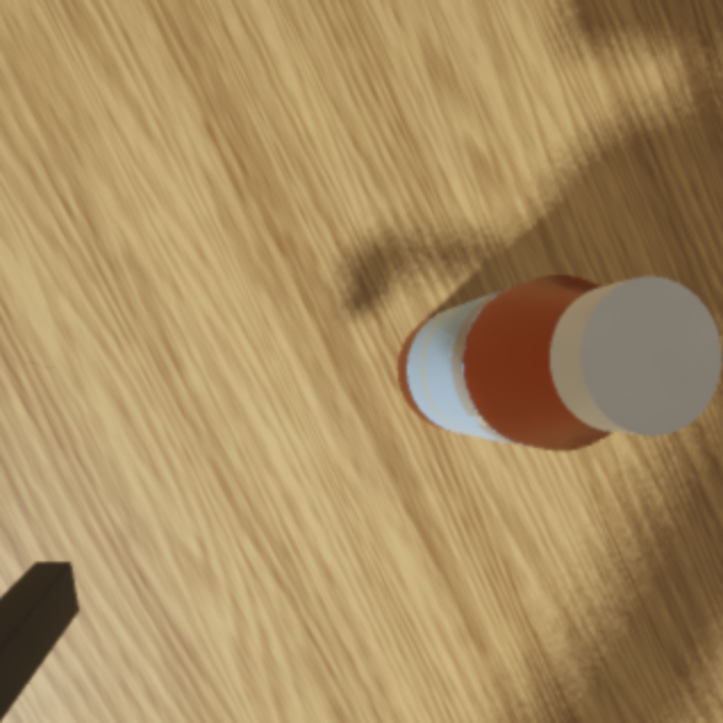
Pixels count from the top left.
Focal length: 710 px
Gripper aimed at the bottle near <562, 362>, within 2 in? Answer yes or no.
yes
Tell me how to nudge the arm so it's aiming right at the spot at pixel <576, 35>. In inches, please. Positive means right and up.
(2.4, 4.1)
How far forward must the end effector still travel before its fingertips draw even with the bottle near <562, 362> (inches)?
1.3
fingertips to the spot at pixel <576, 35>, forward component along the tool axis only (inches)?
7.8
